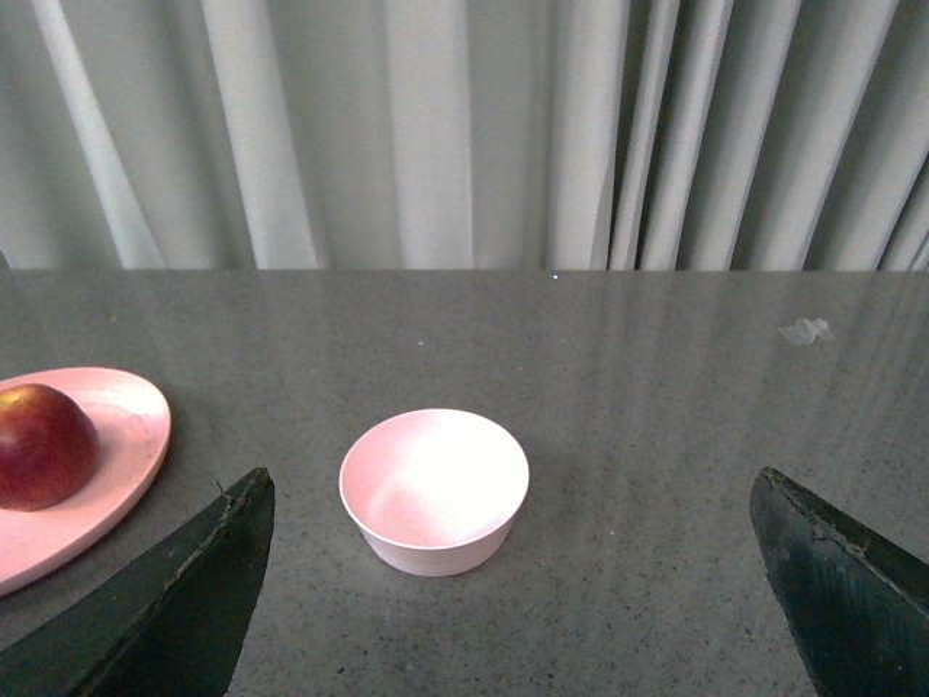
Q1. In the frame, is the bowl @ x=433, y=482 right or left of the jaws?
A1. left

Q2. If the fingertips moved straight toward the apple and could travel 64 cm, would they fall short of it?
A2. nope

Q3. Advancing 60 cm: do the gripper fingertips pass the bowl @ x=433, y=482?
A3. yep

